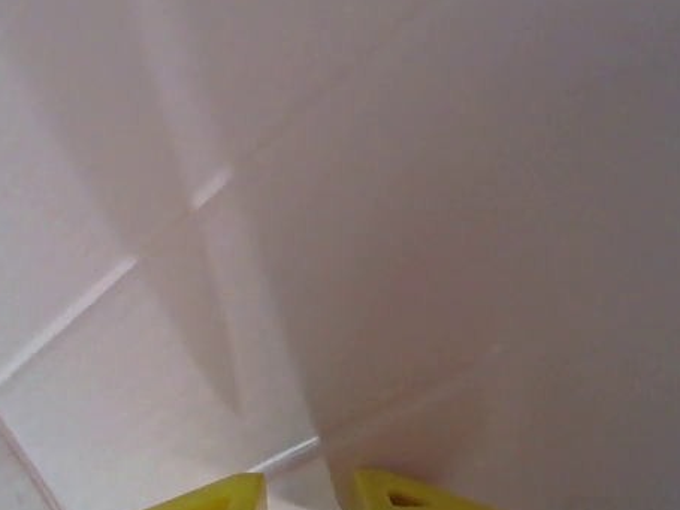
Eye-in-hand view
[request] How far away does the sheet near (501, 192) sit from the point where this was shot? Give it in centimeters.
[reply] roughly 7.6 cm
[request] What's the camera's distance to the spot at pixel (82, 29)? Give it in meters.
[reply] roughly 0.090 m
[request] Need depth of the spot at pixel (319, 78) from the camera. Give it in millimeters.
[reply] roughly 80 mm
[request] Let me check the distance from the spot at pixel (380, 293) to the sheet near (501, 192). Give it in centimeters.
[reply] roughly 2.2 cm
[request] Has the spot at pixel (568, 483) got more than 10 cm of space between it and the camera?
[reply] no
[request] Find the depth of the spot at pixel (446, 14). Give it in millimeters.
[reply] roughly 73 mm
